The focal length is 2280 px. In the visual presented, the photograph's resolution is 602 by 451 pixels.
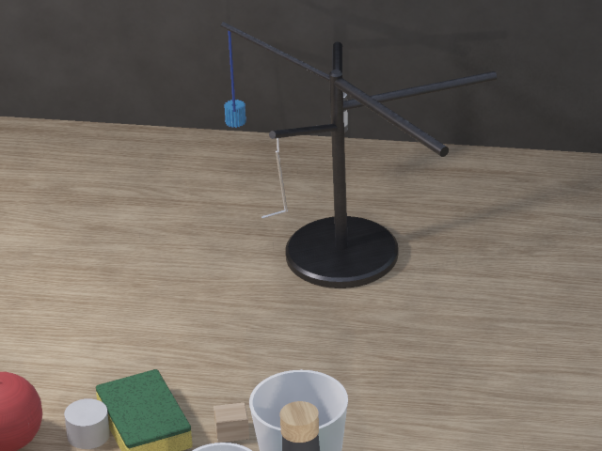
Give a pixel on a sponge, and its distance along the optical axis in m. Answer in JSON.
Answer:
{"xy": [145, 413], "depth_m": 2.218}

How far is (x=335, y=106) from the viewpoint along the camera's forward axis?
7.727 ft

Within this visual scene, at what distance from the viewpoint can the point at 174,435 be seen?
7.208 feet

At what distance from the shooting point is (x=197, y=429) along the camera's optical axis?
88.15 inches

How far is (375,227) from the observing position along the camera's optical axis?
2490 mm

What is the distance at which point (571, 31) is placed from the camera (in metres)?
2.54

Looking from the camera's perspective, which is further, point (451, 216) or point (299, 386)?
point (451, 216)

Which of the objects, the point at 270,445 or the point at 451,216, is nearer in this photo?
the point at 270,445

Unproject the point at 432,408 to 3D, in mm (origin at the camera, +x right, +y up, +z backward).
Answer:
(130, -181, -2253)

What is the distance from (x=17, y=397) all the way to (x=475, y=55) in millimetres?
710

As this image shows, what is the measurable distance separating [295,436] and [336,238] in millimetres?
700

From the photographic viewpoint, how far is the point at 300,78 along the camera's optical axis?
103.69 inches

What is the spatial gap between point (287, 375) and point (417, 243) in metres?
0.41

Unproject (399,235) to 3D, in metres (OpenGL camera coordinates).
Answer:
(0.108, -0.011, -2.501)

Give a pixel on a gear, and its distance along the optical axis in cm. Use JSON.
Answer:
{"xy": [235, 116], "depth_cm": 241.4}

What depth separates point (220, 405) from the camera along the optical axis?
7.306 feet

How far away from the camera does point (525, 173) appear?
2593mm

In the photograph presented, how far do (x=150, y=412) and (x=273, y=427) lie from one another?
0.654 ft

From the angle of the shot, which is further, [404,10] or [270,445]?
[404,10]
